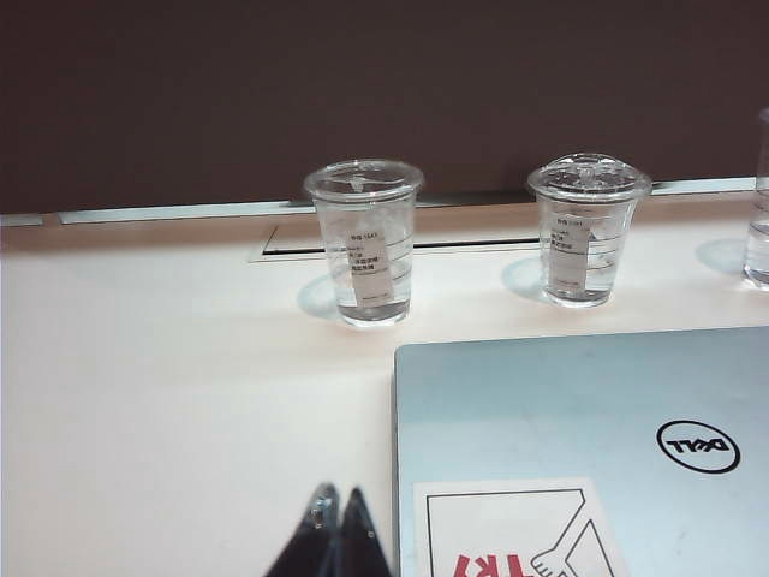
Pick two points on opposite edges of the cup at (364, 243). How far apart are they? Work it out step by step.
Real size: about 14.2 cm
Opposite edges: (364, 160), (364, 326)
Size in the image = 326 - 160 = 166 px
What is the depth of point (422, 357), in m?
0.39
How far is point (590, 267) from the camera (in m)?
0.45
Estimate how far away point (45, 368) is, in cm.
44.2
